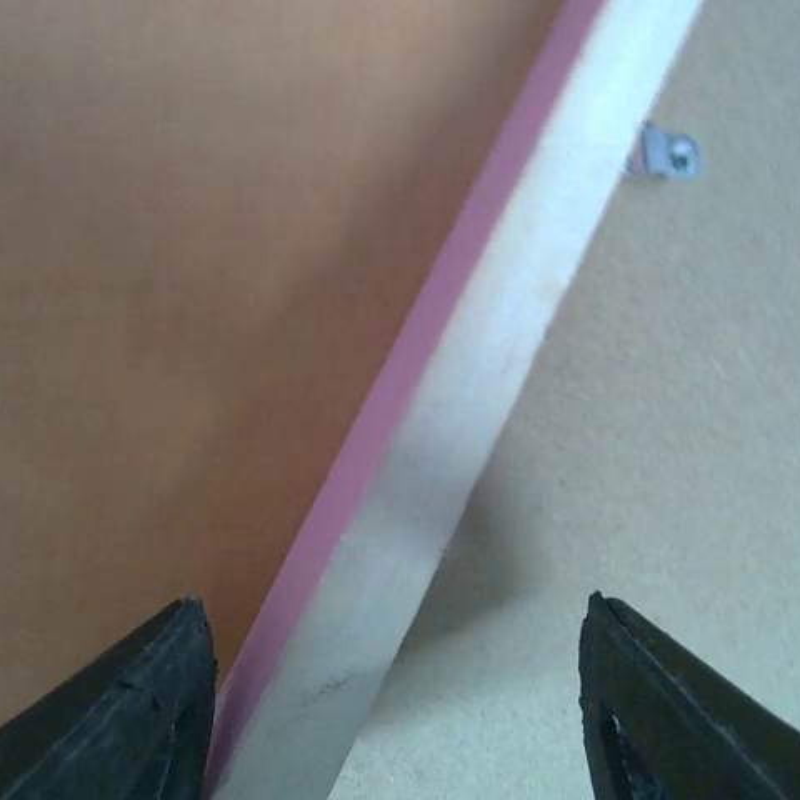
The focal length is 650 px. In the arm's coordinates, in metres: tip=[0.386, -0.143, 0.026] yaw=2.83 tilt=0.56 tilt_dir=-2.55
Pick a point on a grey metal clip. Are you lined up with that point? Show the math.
Grey metal clip: at (672, 154)
Where the gripper would land: (396, 640)
Offset right in the picture: about 0.060 m
Offset up in the picture: about 0.081 m
Picture right, in the arm's axes = (cos(yaw), sin(yaw)) = (cos(2.83), sin(2.83)) = (-0.952, 0.307)
Picture up, in the arm's axes = (-sin(yaw), cos(yaw)) = (-0.307, -0.952)
Move = offset right * picture right + offset up * picture up = 0.060 * (-0.952, 0.307) + 0.081 * (-0.307, -0.952) = (-0.082, -0.059) m
New position = tip + move = (0.386, -0.143) + (-0.082, -0.059) = (0.304, -0.202) m
Distance to move = sqrt((-0.082)^2 + (-0.059)^2) = 0.101 m
Lined up (within 0.02 m)? 0.101 >= 0.02, so no
